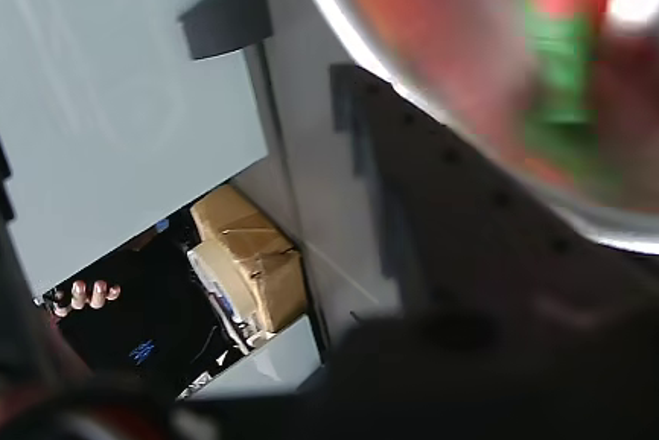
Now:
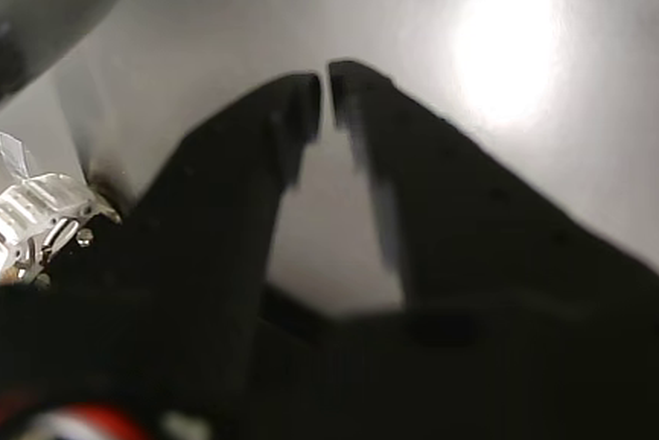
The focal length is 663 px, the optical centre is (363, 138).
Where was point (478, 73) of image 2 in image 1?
out of view
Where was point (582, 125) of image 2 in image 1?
out of view
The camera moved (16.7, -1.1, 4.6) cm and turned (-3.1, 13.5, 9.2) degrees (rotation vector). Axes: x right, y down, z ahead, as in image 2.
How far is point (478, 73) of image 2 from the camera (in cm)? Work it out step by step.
Match in image 1: out of view, so can't triangulate
Depth: about 15.0 cm
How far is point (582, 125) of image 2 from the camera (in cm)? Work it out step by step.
Match in image 1: out of view, so can't triangulate
Depth: about 14.4 cm
